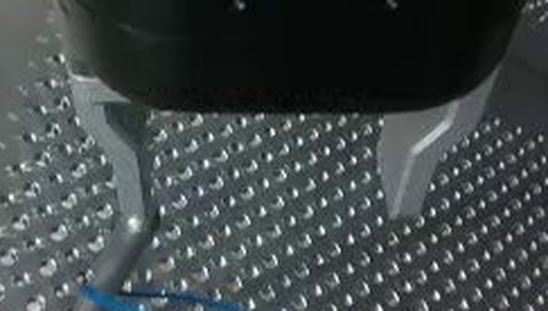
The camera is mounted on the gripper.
**what is distance of the plain post at column 125, row 251 to the camera
Use mm. Tell me briefly.**
Maybe 214 mm.

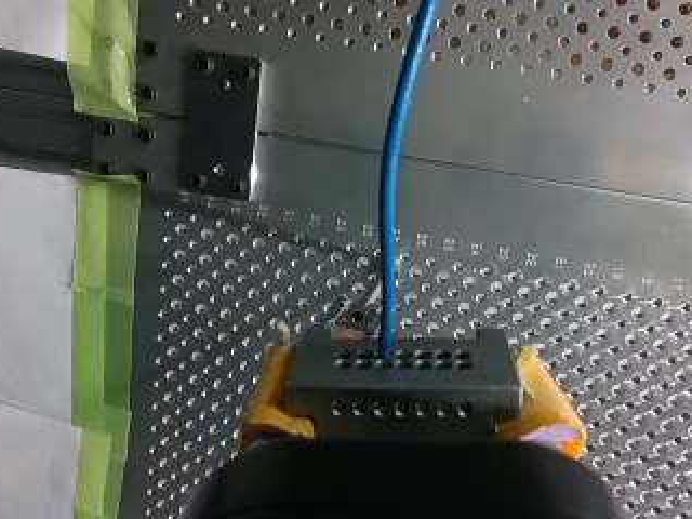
**what is distance of the spot at pixel column 225, row 100 to the camera
Use mm. Tell me briefly.**
Maybe 471 mm.

